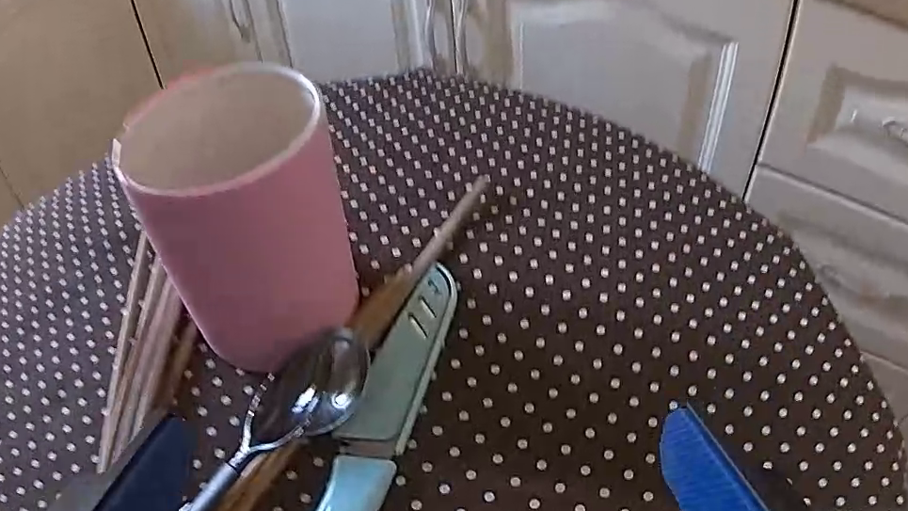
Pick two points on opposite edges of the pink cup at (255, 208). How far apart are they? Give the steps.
True span: about 7.4 cm
Endpoints: (161, 259), (335, 166)
Span in pixels = sqrt((335 - 161)^2 + (259 - 166)^2) = 197 px
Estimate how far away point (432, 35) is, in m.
0.75
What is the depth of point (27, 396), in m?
0.25
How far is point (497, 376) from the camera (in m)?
0.24
